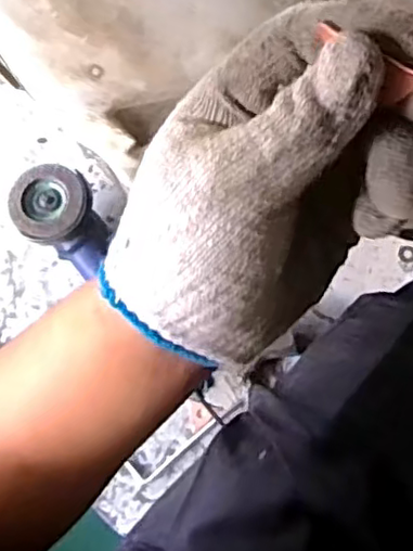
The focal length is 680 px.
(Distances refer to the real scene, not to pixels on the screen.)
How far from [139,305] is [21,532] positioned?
185 mm

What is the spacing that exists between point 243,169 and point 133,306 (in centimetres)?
6.9

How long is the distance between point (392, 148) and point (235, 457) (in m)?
0.35

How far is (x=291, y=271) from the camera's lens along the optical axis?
25.8 centimetres

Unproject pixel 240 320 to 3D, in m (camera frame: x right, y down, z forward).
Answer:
(0.013, 0.016, 0.251)

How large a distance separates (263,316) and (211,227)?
47 mm

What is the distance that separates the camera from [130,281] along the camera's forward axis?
0.26 metres

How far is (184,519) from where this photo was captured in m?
0.54

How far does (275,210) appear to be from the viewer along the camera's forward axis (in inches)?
9.02

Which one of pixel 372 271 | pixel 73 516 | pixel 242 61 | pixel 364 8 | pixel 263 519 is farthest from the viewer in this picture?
pixel 372 271

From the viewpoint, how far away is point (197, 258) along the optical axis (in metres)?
0.23

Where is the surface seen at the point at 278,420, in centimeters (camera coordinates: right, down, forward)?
(5.6, 10.9, 53.8)

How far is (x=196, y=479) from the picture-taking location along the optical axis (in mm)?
540

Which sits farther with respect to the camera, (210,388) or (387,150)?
(210,388)

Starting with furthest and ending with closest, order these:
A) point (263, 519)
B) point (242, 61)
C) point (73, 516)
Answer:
point (263, 519) → point (73, 516) → point (242, 61)

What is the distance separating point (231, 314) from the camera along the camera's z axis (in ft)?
0.81

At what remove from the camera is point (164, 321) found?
9.98 inches

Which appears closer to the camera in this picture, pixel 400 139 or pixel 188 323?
pixel 400 139

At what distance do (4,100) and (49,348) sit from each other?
823 mm

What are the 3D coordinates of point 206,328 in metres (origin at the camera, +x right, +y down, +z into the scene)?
(0.001, 0.018, 0.252)

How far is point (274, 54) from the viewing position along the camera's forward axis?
23.4cm

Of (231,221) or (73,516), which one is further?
(73,516)

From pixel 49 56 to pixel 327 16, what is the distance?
5.26 inches
